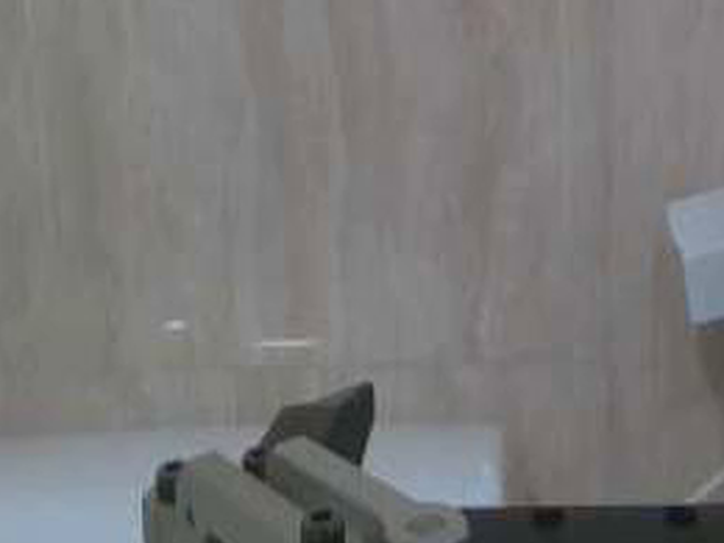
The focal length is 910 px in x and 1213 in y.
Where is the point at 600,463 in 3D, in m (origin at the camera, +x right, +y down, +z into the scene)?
(0.197, 0.120, 0.747)

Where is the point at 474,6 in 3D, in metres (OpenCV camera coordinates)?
(0.085, -0.152, 0.685)

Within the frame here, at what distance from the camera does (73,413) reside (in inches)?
31.69

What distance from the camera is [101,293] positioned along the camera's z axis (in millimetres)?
780

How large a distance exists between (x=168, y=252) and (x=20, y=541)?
202mm

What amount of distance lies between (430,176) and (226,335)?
0.190m

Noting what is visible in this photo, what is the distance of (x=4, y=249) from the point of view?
783 millimetres

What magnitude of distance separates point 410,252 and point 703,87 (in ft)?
0.826

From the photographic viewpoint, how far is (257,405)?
2.553ft

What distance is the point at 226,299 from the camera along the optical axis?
2.511 feet

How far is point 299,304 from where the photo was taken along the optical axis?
0.757 meters

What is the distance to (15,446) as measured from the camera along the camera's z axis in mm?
736

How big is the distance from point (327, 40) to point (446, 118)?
0.333 ft

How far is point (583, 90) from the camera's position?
2.250 feet

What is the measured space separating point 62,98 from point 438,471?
1.202ft

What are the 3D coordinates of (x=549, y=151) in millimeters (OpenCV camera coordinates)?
(147, -70, 700)

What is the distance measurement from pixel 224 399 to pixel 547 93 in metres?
0.320

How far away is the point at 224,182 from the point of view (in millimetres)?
745
